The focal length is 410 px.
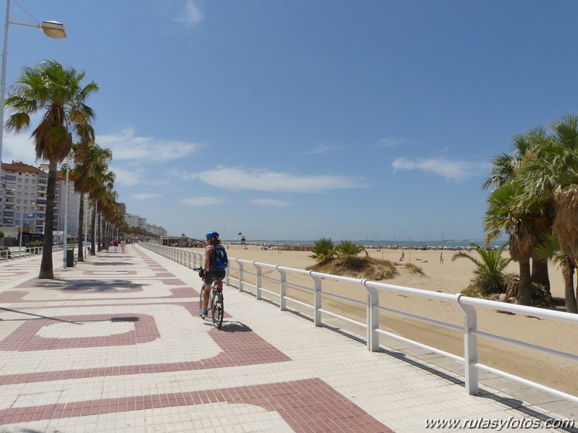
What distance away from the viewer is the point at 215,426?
3.42 metres

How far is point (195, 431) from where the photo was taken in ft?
10.9

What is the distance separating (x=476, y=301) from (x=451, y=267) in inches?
1394

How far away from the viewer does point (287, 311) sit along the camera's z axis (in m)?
9.09

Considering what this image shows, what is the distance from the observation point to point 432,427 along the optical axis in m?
3.43

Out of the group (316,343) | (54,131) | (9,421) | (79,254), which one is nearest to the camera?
(9,421)

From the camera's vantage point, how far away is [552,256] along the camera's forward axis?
11797mm

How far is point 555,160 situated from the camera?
35.6ft

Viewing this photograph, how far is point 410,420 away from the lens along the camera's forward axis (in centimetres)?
356

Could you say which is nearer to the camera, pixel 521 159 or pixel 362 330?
pixel 362 330

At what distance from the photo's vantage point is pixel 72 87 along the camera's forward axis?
16.1m

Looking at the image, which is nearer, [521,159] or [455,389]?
[455,389]

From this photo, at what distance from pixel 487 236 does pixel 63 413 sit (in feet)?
44.5

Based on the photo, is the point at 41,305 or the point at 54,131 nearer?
the point at 41,305

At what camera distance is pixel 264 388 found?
4309mm

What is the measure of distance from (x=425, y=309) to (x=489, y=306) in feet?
33.8

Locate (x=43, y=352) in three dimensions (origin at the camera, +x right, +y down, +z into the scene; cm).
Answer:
(-339, 187, 561)

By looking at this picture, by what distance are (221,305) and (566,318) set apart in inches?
212

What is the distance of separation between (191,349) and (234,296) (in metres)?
5.74

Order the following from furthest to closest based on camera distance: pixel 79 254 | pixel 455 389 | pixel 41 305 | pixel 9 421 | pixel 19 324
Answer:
pixel 79 254 > pixel 41 305 > pixel 19 324 > pixel 455 389 > pixel 9 421

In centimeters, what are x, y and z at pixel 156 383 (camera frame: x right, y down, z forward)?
(-144, 182, 443)

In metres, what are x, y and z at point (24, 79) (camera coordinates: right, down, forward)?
(-9.85, -5.11, 15.15)

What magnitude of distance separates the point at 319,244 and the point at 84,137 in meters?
14.3
